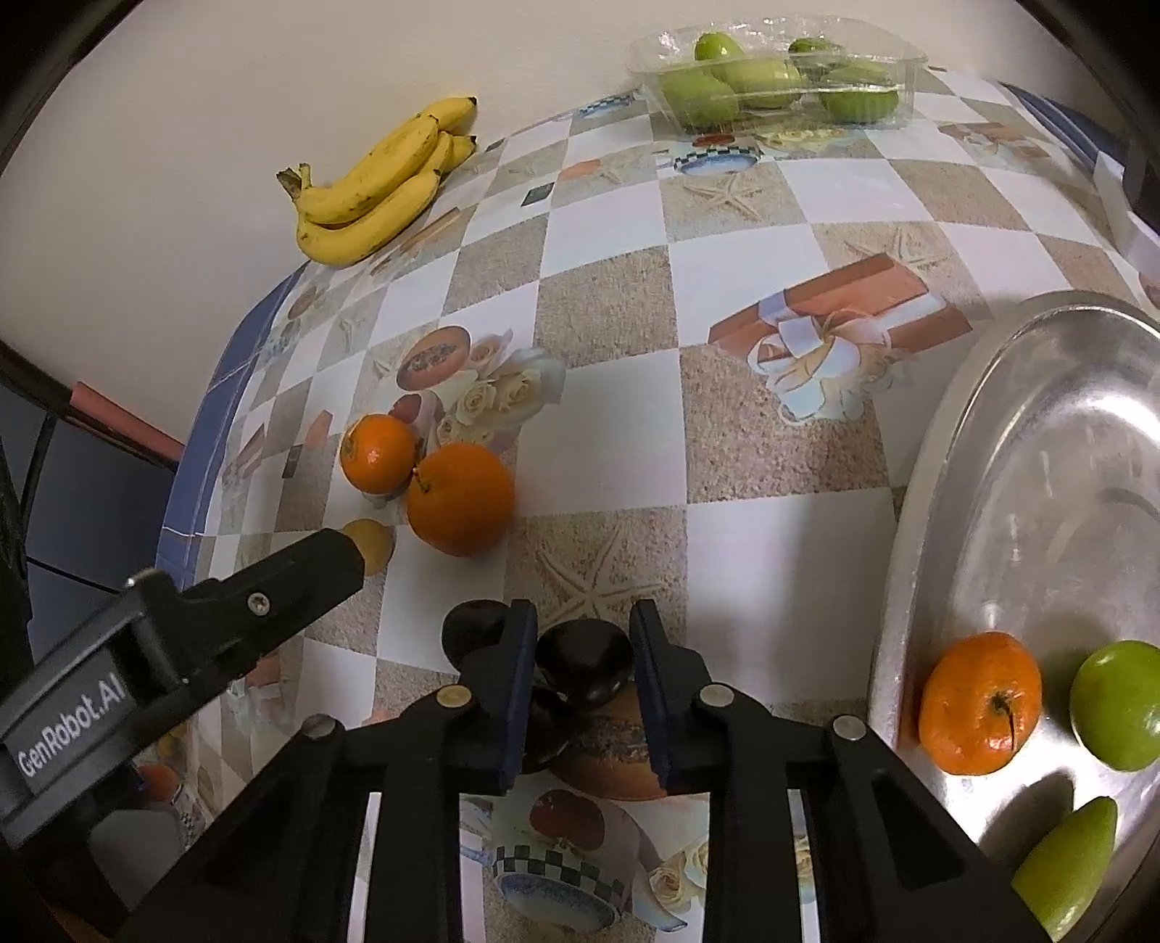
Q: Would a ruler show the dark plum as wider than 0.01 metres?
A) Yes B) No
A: A
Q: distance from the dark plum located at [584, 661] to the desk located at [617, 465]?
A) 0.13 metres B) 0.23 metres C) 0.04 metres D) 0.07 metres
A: D
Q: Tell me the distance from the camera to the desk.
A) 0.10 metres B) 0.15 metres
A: B
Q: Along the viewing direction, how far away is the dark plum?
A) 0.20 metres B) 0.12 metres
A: B
